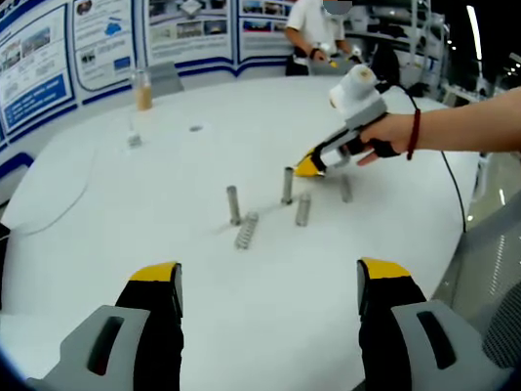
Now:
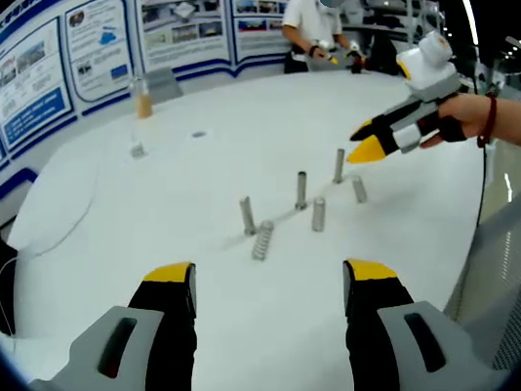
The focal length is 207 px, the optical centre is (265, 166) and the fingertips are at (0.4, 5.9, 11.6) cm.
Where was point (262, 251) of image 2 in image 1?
[245, 240]
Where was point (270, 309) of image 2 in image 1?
[250, 297]
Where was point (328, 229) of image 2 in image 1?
[312, 224]
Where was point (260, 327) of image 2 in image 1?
[239, 314]
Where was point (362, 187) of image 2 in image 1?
[347, 186]
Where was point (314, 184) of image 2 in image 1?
[301, 180]
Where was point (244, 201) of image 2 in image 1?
[231, 192]
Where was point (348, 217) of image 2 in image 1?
[333, 214]
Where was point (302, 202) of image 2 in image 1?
[288, 198]
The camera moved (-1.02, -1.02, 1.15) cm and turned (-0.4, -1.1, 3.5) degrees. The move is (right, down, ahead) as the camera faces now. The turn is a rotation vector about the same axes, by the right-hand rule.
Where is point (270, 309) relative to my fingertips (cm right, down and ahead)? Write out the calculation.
Match in image 1: (250, 297)
Lens distortion: too large to triangulate
Estimated depth ≈ 17.0 cm
Right of the camera ≈ 0.5 cm
Down from the camera ≈ 14.1 cm
From the fingertips = (right, down, depth) - fingertips = (0.5, 14.1, 17.0) - (0.4, 5.9, 11.6) = (0.1, 8.2, 5.4) cm
Between the fingers? no
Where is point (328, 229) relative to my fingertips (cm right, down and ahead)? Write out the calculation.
Match in image 1: (312, 224)
Lens distortion: small
Corrected for the turn = (312, 224) rotated by (0.4, 1.1, -3.5) degrees = (320, 220)
Disparity in y = 220 - 229 = -9 px, too small to triangulate
Estimated depth ≈ 25.1 cm
Right of the camera ≈ 8.1 cm
Down from the camera ≈ 8.1 cm
From the fingertips = (right, down, depth) - fingertips = (8.1, 8.1, 25.1) - (0.4, 5.9, 11.6) = (7.7, 2.2, 13.5) cm
Between the fingers? no
